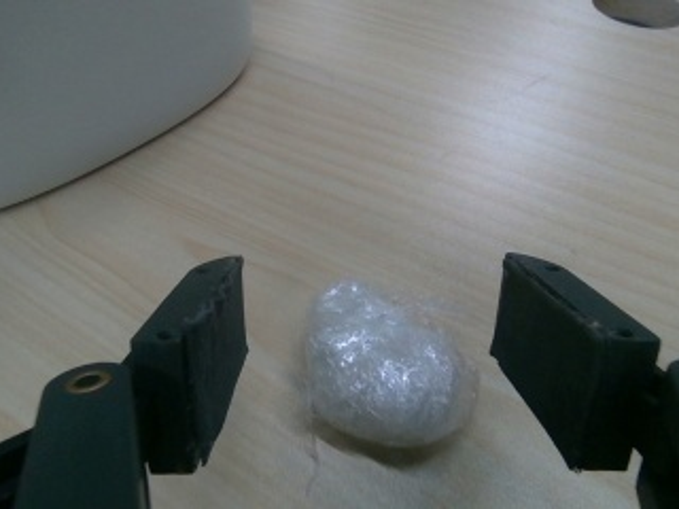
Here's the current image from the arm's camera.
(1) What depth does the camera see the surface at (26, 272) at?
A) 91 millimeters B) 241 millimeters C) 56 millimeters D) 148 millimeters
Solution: D)
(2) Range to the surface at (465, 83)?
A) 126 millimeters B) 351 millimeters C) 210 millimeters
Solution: C)
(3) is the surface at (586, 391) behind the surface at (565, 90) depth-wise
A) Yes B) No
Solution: B)
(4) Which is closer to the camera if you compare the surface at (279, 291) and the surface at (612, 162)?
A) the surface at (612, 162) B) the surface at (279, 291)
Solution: B)
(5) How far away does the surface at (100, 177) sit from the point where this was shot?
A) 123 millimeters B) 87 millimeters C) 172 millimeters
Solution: C)
